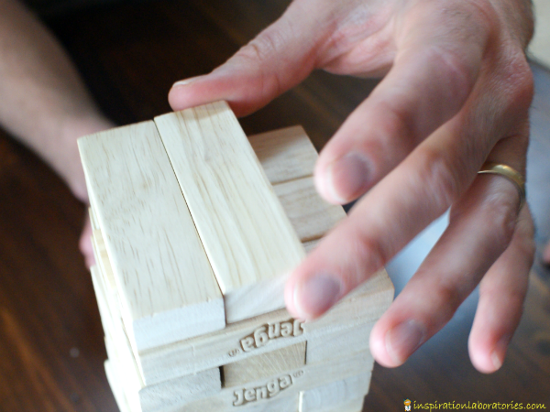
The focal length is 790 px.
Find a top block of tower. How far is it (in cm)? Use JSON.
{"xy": [187, 224], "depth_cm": 20.5}
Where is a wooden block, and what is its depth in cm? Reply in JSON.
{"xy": [259, 325], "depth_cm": 20.5}
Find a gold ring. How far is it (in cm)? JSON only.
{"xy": [507, 175], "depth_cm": 25.9}
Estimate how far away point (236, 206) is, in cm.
20.9
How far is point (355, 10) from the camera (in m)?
0.31
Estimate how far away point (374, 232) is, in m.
0.21
